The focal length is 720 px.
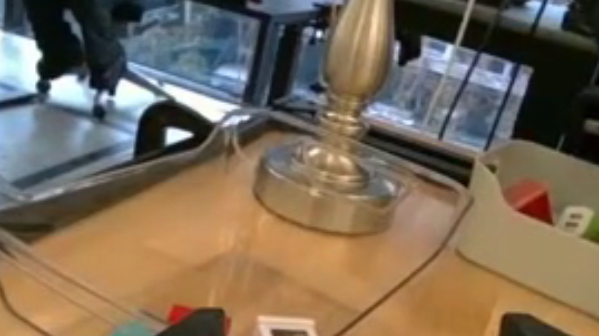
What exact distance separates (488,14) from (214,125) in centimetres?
61.9

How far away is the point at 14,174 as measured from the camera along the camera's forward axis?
8.350ft

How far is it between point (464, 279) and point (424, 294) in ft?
0.183

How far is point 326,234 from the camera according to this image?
0.588m

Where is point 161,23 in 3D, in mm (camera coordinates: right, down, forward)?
(-663, -686, 3497)

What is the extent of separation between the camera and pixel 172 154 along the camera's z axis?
2.076ft

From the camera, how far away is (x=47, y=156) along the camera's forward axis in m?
2.738

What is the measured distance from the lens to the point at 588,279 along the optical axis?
1.787ft

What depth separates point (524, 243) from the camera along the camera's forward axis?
56.7cm

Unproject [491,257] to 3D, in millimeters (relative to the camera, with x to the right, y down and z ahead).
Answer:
(156, 74, 587)

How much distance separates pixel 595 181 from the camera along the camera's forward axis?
0.655 metres

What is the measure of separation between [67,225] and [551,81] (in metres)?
0.835

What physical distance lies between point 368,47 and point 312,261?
178mm

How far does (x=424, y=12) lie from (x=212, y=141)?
25.31 inches

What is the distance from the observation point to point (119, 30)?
10.200 ft

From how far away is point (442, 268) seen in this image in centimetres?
57.7

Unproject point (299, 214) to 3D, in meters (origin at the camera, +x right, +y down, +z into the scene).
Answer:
(0.000, 0.039, 0.591)
